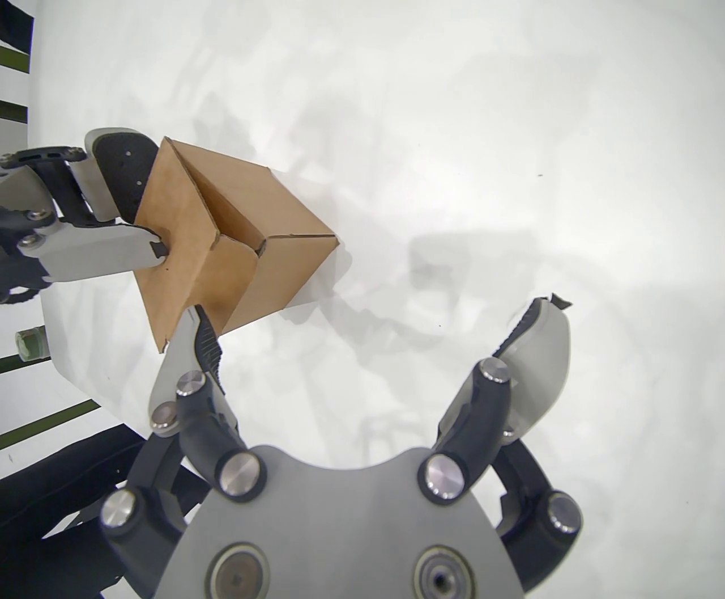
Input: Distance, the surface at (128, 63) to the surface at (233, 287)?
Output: about 28.7 centimetres
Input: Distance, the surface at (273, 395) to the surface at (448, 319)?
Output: about 17.5 centimetres
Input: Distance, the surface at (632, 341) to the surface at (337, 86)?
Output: about 24.0 centimetres
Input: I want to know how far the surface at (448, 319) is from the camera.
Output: about 17.9 centimetres
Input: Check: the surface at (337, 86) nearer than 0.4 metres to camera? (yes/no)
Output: yes
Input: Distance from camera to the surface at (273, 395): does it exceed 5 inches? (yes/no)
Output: yes
